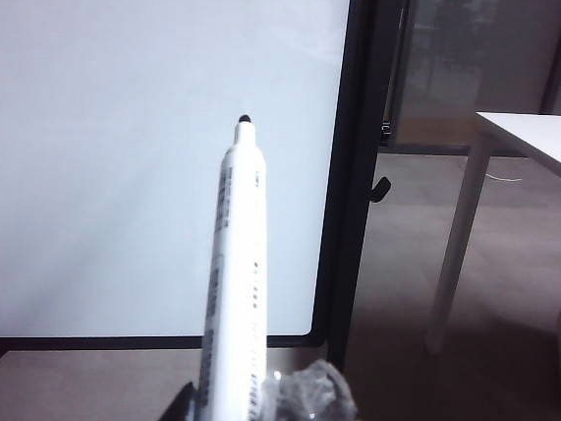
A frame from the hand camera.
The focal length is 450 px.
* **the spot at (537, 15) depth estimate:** 2987 mm
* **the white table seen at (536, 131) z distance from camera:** 1025 mm
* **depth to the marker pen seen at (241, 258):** 111 mm
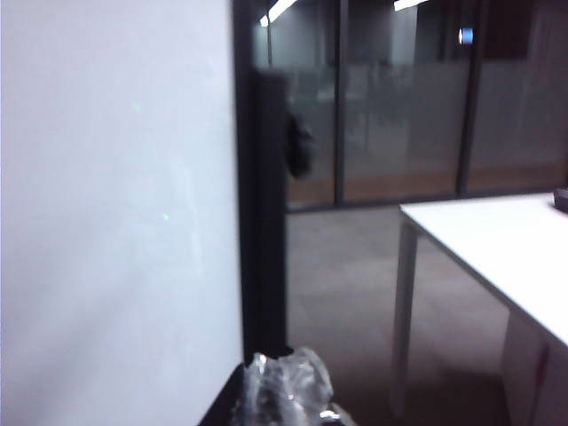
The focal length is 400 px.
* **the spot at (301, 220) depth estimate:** 3213 mm
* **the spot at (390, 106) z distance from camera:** 3196 mm
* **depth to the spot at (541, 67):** 3179 mm
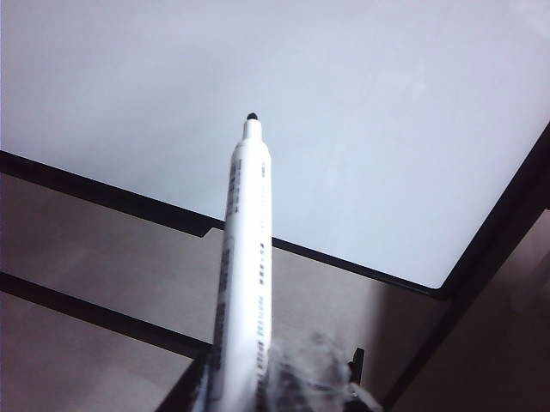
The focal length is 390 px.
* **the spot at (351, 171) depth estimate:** 431 mm
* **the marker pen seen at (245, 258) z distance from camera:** 107 mm
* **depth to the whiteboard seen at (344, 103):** 387 mm
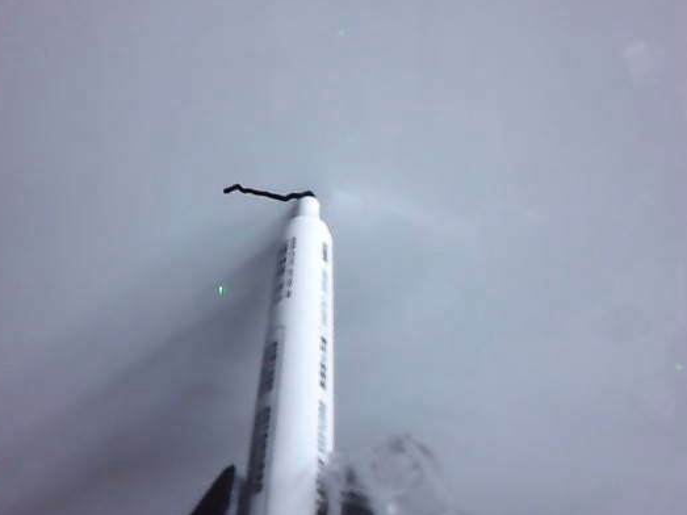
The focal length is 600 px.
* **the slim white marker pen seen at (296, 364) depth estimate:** 117 mm
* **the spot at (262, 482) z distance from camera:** 94 mm
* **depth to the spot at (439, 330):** 182 mm
